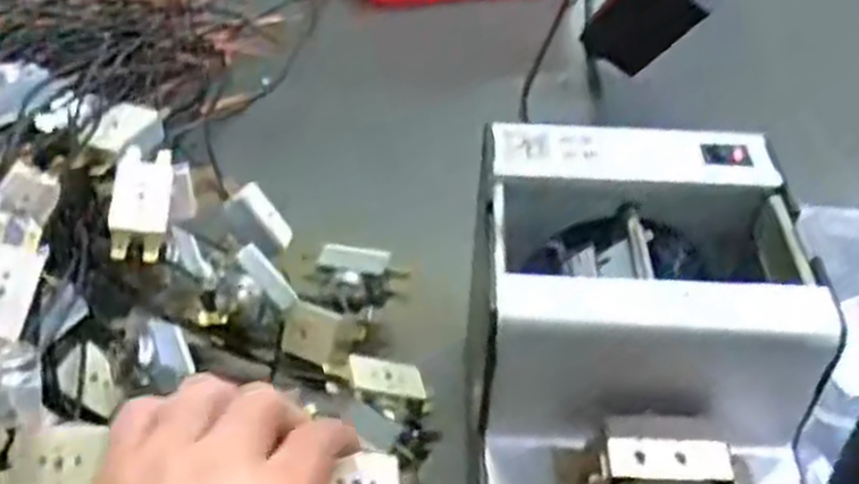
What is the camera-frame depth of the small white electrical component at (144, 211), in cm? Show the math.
Edges: (133, 145), (120, 260)
Real size parallel to the image plane ≈ 5.9 cm
Size in the image = √((133 − 120)² + (260 − 145)²) = 116 px
Focal length ≈ 880 px
Depth = focal length × real size / size in the image = 880 × 5.9 / 116 = 44.8 cm
